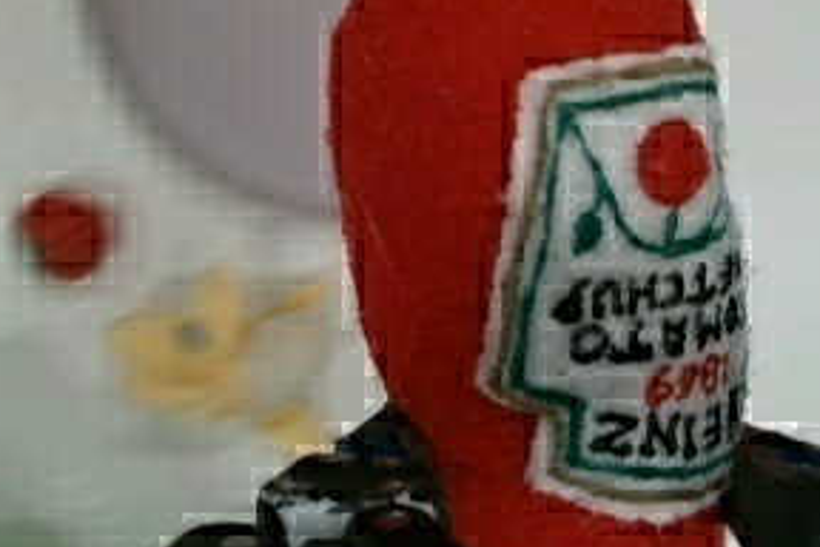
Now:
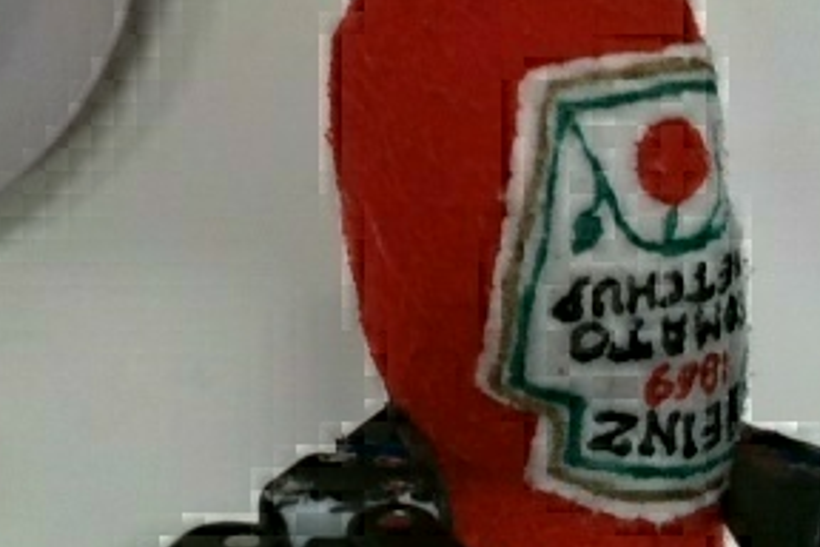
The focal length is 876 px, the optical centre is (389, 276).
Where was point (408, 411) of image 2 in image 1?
on the gripper
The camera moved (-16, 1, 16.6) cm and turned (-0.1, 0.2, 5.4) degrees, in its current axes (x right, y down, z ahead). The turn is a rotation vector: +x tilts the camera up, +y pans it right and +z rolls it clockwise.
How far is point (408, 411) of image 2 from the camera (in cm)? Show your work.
Match in image 1: it moves with the camera, so can't triangulate
Depth by eye: about 14.0 cm
